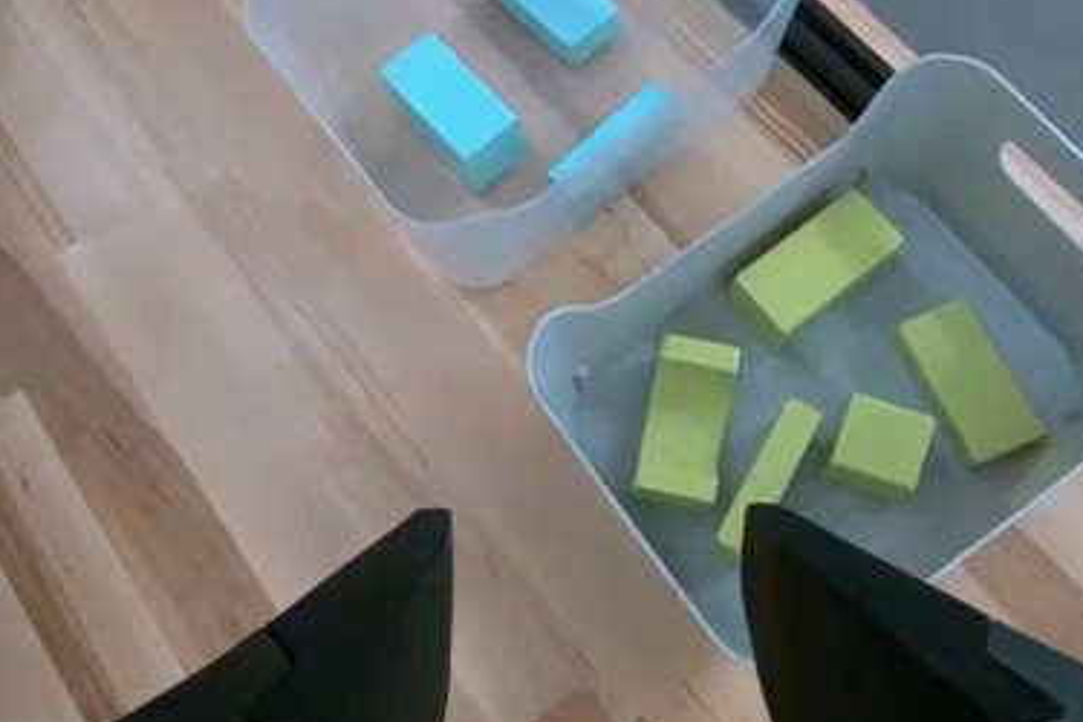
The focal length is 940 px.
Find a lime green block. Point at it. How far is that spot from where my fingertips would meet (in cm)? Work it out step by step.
Where the fingertips would meet: at (611, 543), depth ≈ 10.9 cm
Lime green block: at (833, 252), depth ≈ 36.7 cm
Forward = object depth − fingertip depth = 36.7 − 10.9 = 25.8 cm
Right of the fingertips ≈ 11.2 cm
Down from the fingertips ≈ -7.0 cm
Straight-line distance = √(forward² + right² + down²) = √(25.8² + 11.2² + (-7.0)²) = 29.0 cm
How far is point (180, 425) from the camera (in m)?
0.402
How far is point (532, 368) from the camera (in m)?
0.310
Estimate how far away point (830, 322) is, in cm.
38.1
